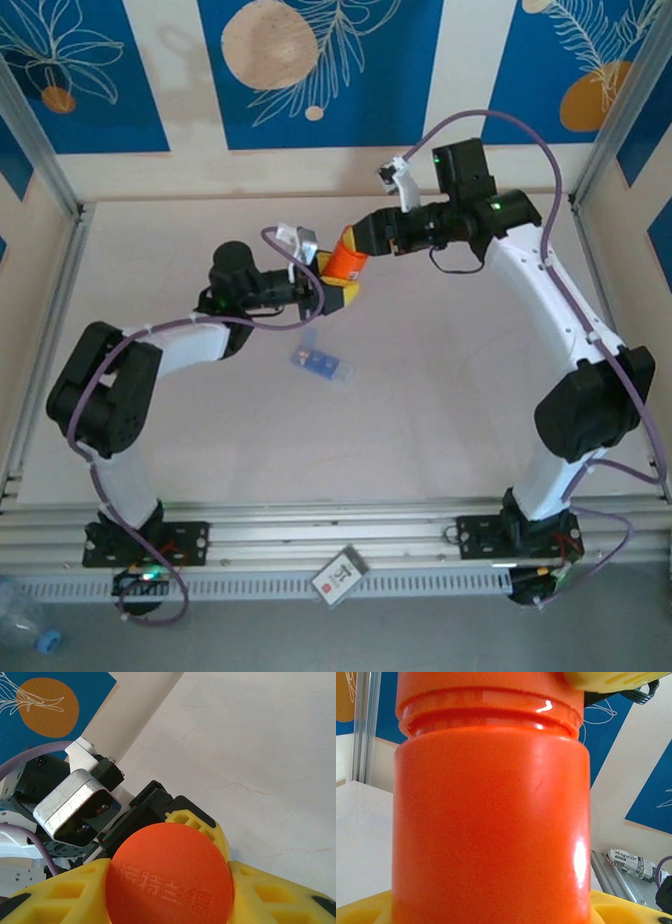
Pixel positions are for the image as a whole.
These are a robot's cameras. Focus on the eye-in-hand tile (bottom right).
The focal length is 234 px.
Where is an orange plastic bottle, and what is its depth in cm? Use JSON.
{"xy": [490, 832], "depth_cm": 5.0}
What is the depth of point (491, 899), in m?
0.050
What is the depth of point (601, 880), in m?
0.567
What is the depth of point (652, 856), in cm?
67.6
